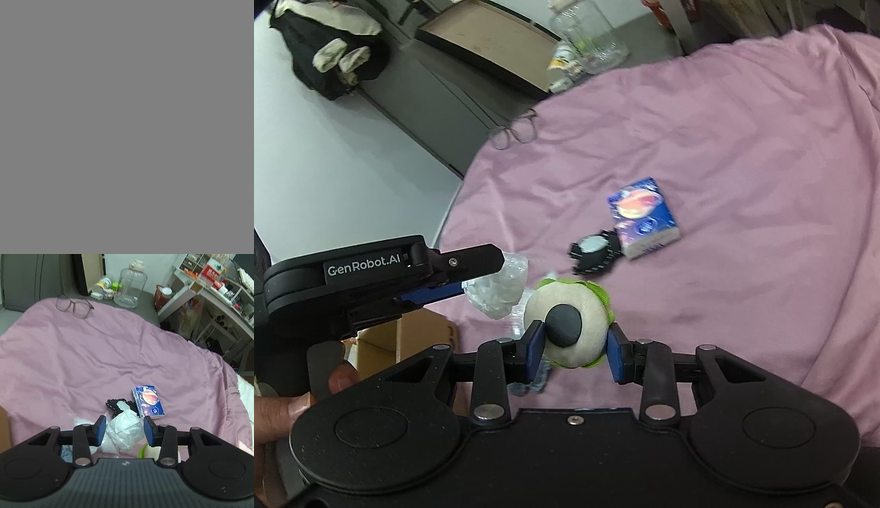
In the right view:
The surface at column 531, row 367 sits 98 millimeters from the camera.
From the camera's viewpoint, the closer of the surface at column 412, row 278 and the surface at column 700, row 340 is the surface at column 412, row 278.
In camera coordinates, the blue packet at column 642, row 219 has a depth of 255 millimeters.
In this image, the depth of the surface at column 521, row 189 is roughly 432 millimeters.
The surface at column 392, row 134 has a depth from the camera of 1246 millimeters.
